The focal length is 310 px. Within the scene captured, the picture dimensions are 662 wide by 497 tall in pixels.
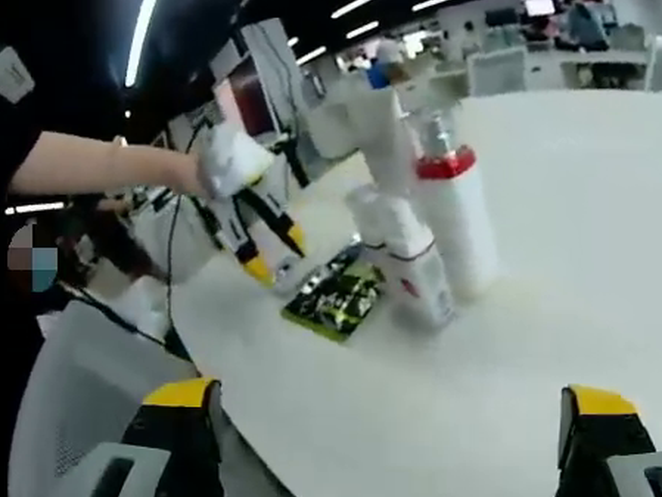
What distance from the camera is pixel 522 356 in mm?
182

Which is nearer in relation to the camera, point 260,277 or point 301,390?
point 301,390

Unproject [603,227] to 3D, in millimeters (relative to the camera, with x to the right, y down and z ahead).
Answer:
(279, -20, 229)

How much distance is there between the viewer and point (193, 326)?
1.388ft

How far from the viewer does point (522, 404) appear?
0.504 feet

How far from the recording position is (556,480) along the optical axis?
0.102 m

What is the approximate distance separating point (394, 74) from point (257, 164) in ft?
9.545

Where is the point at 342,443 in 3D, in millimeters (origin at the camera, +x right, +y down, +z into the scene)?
(3, 139, 191)

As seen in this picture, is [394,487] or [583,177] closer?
[394,487]

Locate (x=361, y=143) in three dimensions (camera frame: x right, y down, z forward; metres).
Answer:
(0.024, -0.087, 0.248)

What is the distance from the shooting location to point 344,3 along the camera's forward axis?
3.935 m

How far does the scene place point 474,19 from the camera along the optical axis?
3564mm

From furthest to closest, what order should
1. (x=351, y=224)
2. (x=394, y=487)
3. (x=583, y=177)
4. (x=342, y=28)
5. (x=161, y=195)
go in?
(x=342, y=28) > (x=161, y=195) > (x=351, y=224) > (x=583, y=177) > (x=394, y=487)

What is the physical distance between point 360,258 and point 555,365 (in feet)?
0.834

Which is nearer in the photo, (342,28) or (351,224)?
(351,224)

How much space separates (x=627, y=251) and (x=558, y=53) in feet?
9.482

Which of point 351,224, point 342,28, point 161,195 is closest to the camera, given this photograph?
point 351,224

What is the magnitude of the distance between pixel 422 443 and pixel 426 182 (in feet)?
0.592

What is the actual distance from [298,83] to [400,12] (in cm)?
212.4

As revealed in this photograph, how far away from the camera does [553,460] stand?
0.369 feet

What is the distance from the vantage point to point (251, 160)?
0.322m

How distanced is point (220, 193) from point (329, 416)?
0.257m

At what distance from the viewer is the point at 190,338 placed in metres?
0.399
